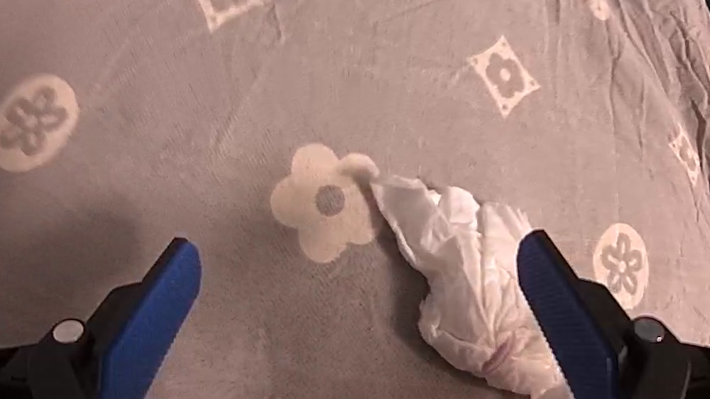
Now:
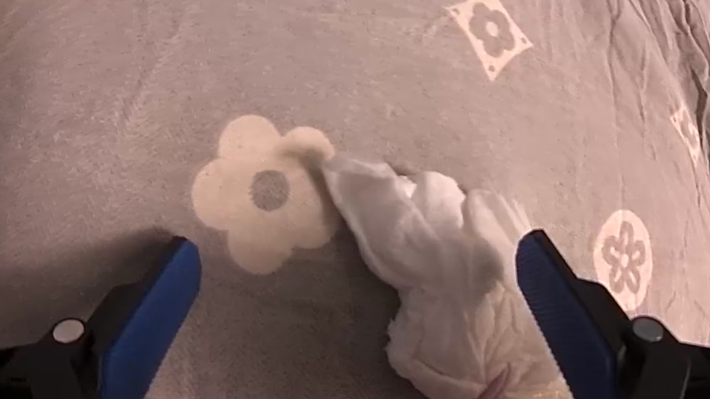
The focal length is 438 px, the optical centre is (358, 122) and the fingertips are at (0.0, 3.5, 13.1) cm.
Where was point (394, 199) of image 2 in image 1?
[424, 204]
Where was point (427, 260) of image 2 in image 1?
[448, 250]
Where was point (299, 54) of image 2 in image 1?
[351, 98]
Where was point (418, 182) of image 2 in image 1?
[443, 193]
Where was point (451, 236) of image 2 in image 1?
[467, 233]
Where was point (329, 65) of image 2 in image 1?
[374, 107]
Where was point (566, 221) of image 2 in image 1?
[567, 232]
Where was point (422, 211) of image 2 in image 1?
[446, 214]
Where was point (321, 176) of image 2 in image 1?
[370, 189]
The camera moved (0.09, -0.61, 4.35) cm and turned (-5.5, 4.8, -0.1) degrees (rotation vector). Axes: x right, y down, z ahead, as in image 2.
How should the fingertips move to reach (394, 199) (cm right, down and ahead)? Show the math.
In image 1: (424, 204)
Lens distortion: small
With the camera's turn undone = (424, 204) rotated by (5.5, -4.8, 0.1) degrees = (386, 161)
Shift in y = 161 - 199 = -38 px
Pixels from centre = 161 - 122 = 39 px
Depth = (focal length * move down - pixels from centre * move ahead) / shift = (438 * (-0.61) - 39 * 4.35) / (-38) = (-267.18 - 169.65) / (-38) = -436.83 / (-38) = 11.5 cm
Right of the camera = (x - centre x) * depth / focal length = (394 - 358) * 11.5 / 438 = 0.9 cm
Down from the camera = (y - centre y) * depth / focal length = (199 - 122) * 11.5 / 438 = 2.0 cm
Offset = (right, down, depth) - fingertips = (0.9, 2.0, 11.5) - (0.0, 3.5, 13.1) = (0.9, -1.5, -1.6) cm
Between the fingers? no
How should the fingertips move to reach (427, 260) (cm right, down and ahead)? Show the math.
In image 1: (448, 250)
Lens distortion: small
With the camera's turn undone = (448, 250) rotated by (5.5, -4.8, 0.1) degrees = (409, 204)
Shift in y = 204 - 260 = -56 px
Pixels from centre = 204 - 122 = 82 px
Depth = (focal length * move down - pixels from centre * move ahead) / shift = (438 * (-0.61) - 82 * 4.35) / (-56) = (-267.18 - 356.7) / (-56) = -623.88 / (-56) = 11.1 cm
Right of the camera = (x - centre x) * depth / focal length = (427 - 358) * 11.1 / 438 = 1.7 cm
Down from the camera = (y - centre y) * depth / focal length = (260 - 122) * 11.1 / 438 = 3.5 cm
Offset = (right, down, depth) - fingertips = (1.7, 3.5, 11.1) - (0.0, 3.5, 13.1) = (1.7, 0.0, -2.0) cm
Between the fingers? yes
